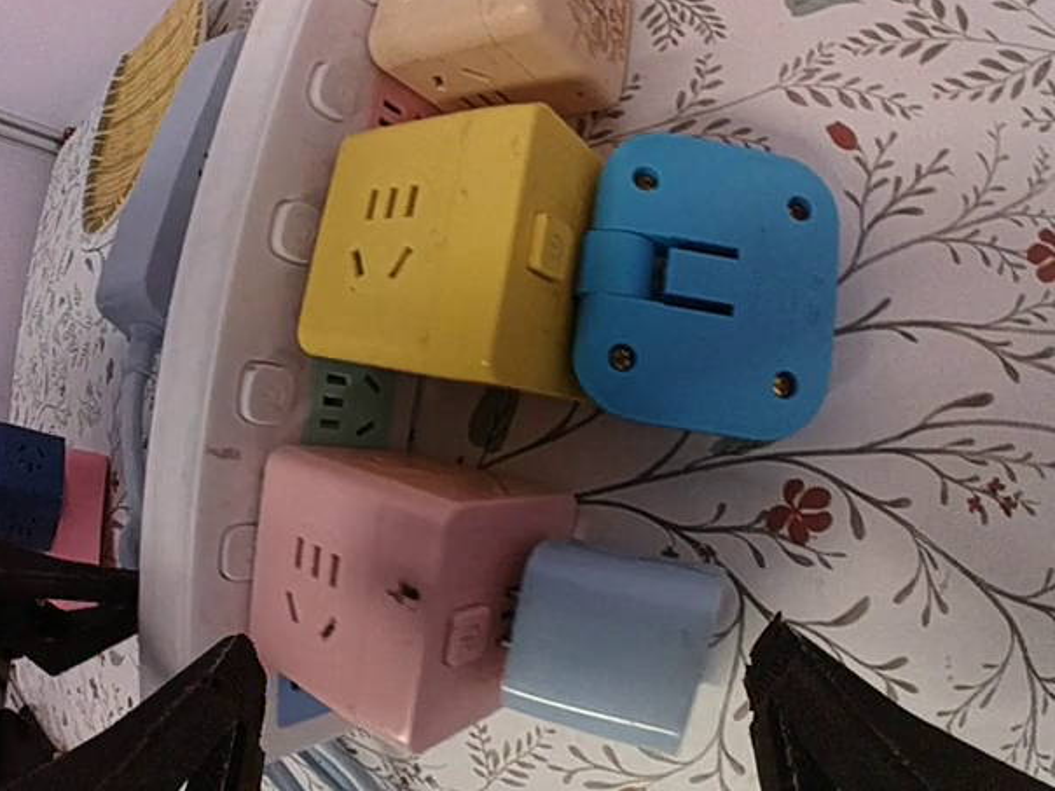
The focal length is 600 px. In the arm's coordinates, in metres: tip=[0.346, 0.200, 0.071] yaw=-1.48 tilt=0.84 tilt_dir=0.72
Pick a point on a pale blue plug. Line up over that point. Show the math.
Pale blue plug: pixel (610, 643)
Spot straight below the gripper: (572, 641)
Error right in the image ≈ 0.008 m
Error up in the image ≈ -0.001 m
Image right, in the arm's axes = (cos(yaw), sin(yaw)) = (cos(-1.48), sin(-1.48)) = (0.091, -0.996)
Image up, in the arm's axes = (-sin(yaw), cos(yaw)) = (0.996, 0.091)
Move = error right × image right + error up × image up = 0.008 × (0.091, -0.996) + (-0.001) × (0.996, 0.091) = (0.000, -0.008) m
New position = tip + move = (0.346, 0.200) + (0.000, -0.008) = (0.346, 0.192) m
Length of the move = √(0.000² + (-0.008)²) = 0.008 m
Lined up already (within 0.02 m)? 0.008 < 0.02, so yes
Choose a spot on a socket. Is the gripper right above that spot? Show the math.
Socket: pixel (226, 302)
Spot straight below the gripper: (572, 641)
Error right in the image ≈ -0.064 m
Error up in the image ≈ 0.075 m
Image right, in the arm's axes = (cos(yaw), sin(yaw)) = (cos(-1.48), sin(-1.48)) = (0.091, -0.996)
Image up, in the arm's axes = (-sin(yaw), cos(yaw)) = (0.996, 0.091)
Move = error right × image right + error up × image up = -0.064 × (0.091, -0.996) + 0.075 × (0.996, 0.091) = (0.069, 0.071) m
New position = tip + move = (0.346, 0.200) + (0.069, 0.071) = (0.415, 0.271) m
Length of the move = √(0.069² + 0.071²) = 0.099 m
Lined up (within 0.02 m)? 0.099 ≥ 0.02, so no
